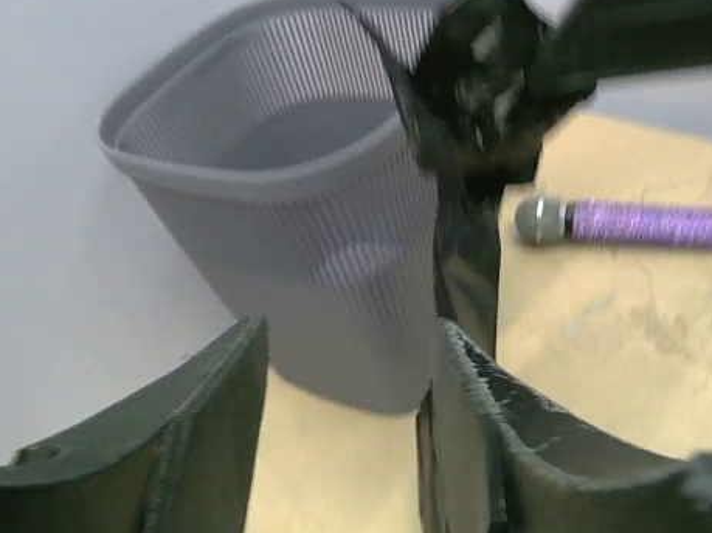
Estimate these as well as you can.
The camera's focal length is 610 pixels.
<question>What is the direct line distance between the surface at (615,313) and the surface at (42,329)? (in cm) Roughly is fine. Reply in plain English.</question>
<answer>Straight-line distance, the surface at (615,313) to the surface at (42,329): 51 centimetres.</answer>
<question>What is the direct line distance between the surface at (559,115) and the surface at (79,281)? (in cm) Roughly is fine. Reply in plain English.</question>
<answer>Straight-line distance, the surface at (559,115) to the surface at (79,281): 43 centimetres.</answer>
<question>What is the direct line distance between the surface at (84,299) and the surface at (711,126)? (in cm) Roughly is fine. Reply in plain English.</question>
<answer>Straight-line distance, the surface at (84,299) to the surface at (711,126): 72 centimetres.</answer>
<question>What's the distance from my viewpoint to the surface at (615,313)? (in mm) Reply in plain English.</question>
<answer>In this image, the depth of the surface at (615,313) is roughly 564 millimetres.</answer>
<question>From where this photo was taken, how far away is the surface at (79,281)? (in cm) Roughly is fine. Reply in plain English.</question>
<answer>From the viewpoint of this photo, the surface at (79,281) is 52 centimetres away.</answer>
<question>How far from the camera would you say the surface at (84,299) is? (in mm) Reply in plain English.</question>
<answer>The depth of the surface at (84,299) is 526 millimetres.</answer>
